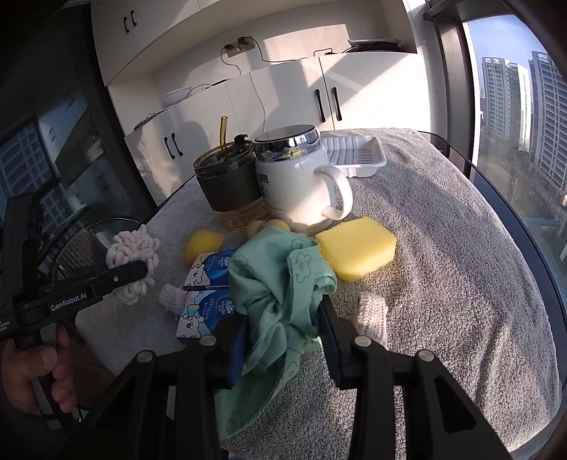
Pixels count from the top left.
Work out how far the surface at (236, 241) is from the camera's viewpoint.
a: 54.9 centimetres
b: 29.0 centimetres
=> b
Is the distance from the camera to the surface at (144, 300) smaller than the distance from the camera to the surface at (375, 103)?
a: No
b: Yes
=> b
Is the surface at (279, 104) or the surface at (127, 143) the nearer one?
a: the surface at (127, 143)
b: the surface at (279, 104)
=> b
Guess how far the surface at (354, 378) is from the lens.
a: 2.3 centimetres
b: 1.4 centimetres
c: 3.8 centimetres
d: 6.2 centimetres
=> d
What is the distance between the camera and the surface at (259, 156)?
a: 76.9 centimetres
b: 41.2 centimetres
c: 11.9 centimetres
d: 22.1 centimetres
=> d
